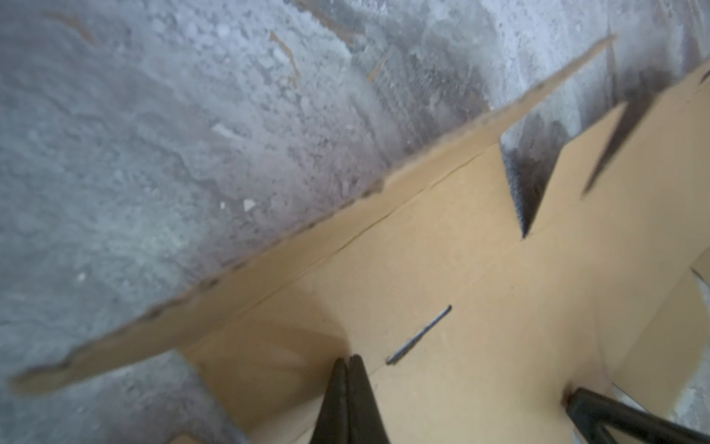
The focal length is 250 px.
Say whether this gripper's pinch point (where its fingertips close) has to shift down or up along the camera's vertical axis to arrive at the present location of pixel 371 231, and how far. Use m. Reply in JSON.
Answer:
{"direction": "up", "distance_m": 0.050}

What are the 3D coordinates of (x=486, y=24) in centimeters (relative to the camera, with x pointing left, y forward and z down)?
(-6.2, 11.2, -8.6)

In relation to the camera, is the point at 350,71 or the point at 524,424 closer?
the point at 350,71

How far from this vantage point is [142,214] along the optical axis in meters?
0.07

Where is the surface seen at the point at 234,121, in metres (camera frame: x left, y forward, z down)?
(0.035, 0.077, -0.031)

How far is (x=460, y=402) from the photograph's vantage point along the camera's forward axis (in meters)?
0.12

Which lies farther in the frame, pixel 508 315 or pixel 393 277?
pixel 508 315

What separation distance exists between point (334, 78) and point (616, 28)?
0.19 meters

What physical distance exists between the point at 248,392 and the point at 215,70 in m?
0.10

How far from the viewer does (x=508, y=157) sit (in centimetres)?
12.5

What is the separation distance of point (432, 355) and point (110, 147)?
136 millimetres

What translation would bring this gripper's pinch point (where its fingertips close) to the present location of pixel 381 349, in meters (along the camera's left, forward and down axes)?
(-0.015, 0.010, -0.004)

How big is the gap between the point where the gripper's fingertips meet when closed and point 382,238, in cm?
5.0

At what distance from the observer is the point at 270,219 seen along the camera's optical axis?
3.31 inches

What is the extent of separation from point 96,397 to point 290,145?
89 millimetres

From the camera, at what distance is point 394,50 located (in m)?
0.10

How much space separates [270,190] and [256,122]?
0.02 meters

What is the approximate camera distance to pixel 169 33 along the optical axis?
0.227 ft

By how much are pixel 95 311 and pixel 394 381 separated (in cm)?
10.7

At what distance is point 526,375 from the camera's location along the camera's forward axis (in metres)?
0.14

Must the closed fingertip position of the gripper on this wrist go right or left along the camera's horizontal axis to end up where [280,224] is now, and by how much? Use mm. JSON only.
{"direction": "left", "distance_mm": 22}

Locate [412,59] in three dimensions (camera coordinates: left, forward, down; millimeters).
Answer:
(-26, 99, -63)

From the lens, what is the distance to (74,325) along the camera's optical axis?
0.07m

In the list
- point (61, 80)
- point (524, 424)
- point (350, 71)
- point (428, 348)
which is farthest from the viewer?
point (524, 424)

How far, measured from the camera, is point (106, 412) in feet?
0.23

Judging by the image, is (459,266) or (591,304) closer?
(459,266)

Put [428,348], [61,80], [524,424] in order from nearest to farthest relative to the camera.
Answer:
1. [61,80]
2. [428,348]
3. [524,424]
